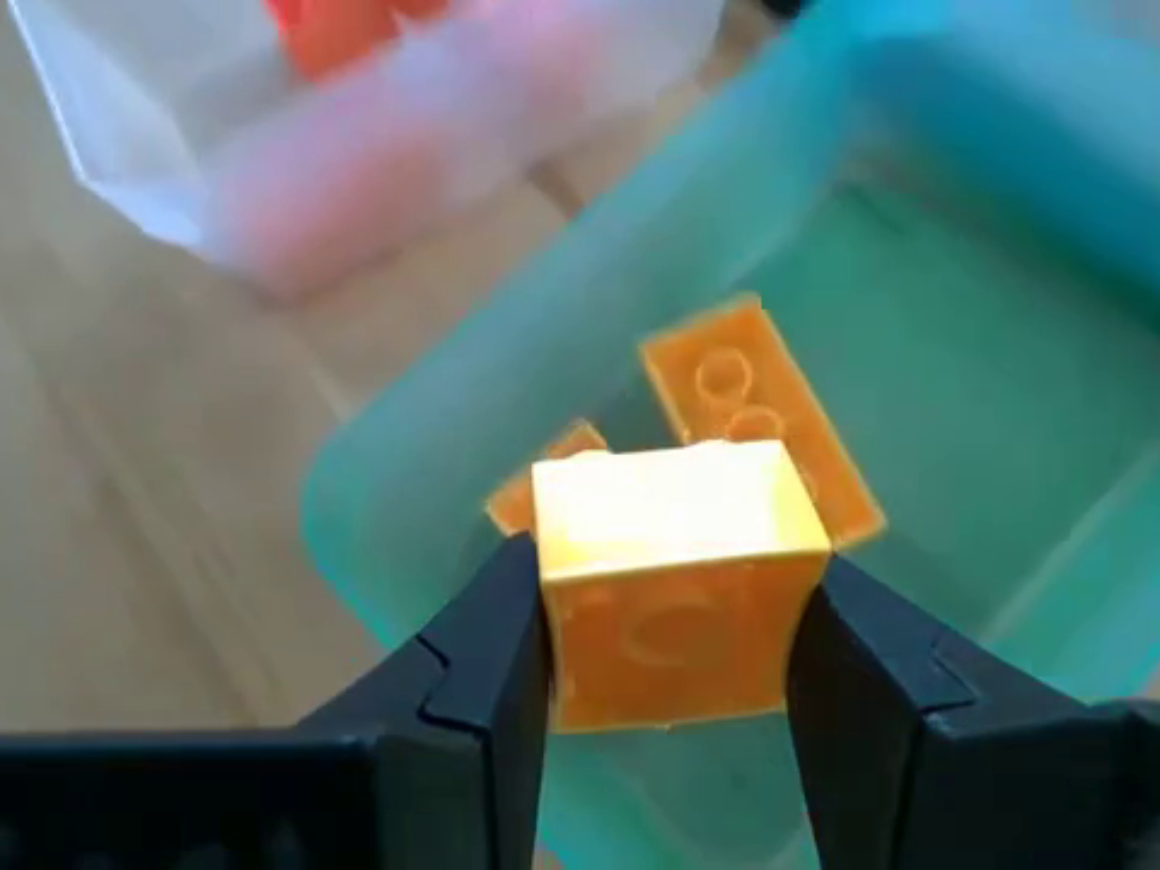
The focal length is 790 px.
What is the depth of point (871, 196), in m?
0.229
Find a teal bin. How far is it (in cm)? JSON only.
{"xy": [1021, 221], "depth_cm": 21.5}
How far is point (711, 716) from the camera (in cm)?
10.0
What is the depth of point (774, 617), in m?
0.090
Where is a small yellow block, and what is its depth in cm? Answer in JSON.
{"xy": [511, 511], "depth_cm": 18.5}
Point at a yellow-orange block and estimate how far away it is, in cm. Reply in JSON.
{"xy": [682, 544], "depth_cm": 8.8}
